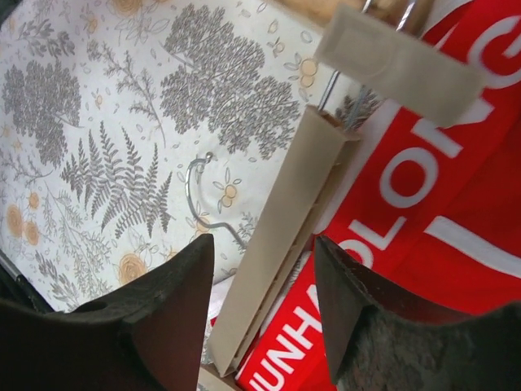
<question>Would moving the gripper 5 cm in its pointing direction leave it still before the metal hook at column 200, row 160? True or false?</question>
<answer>true</answer>
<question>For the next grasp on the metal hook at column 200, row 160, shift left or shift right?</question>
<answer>left</answer>
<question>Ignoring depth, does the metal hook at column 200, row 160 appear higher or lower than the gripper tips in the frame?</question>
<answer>higher</answer>
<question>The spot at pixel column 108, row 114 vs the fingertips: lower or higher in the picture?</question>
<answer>higher</answer>
